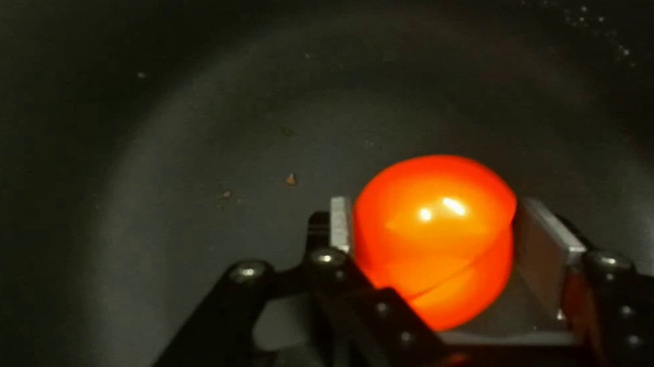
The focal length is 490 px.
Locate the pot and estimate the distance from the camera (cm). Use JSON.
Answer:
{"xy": [202, 131], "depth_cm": 19.0}

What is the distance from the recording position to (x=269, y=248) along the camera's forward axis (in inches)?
8.03

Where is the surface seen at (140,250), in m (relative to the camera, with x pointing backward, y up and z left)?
(-0.197, -0.027, 0.074)

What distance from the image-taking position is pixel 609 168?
168mm

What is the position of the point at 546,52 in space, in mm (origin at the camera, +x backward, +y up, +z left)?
(-157, 43, -72)

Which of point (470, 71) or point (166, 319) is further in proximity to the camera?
point (166, 319)

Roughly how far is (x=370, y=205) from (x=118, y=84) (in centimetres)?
9.0

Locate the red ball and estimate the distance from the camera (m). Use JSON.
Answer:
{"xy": [434, 238], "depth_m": 0.149}

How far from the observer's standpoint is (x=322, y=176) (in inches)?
7.81

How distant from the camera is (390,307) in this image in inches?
3.86

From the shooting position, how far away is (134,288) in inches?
7.81

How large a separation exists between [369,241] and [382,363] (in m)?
0.07

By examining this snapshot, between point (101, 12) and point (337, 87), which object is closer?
point (101, 12)

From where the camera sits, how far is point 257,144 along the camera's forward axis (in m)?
0.20

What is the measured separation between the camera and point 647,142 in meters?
0.15

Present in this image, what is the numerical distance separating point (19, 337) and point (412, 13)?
0.17 m

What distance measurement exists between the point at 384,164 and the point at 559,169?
65mm

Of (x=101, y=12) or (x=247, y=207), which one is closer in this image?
(x=101, y=12)

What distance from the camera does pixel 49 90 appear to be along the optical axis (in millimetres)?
140
